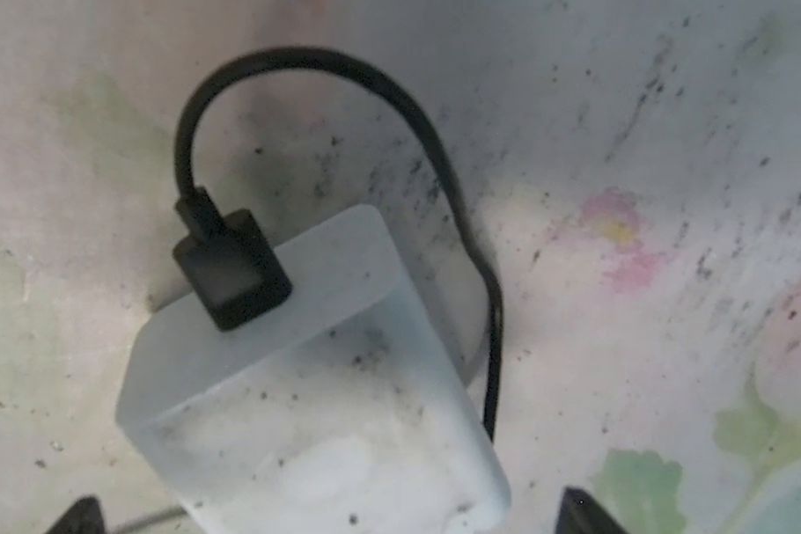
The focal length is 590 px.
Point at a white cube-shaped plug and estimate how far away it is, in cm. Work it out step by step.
Location: (304, 427)
Edges: (173, 492), (448, 355)
Size in the image = sqrt((448 - 173)^2 + (492 - 355)^2) = 307 px
Real size ≈ 5.2 cm
Depth = focal length * real size / size in the image = 590 * 5.2 / 307 = 10.0 cm
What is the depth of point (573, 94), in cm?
11.7
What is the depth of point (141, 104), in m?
0.108
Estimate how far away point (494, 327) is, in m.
0.134
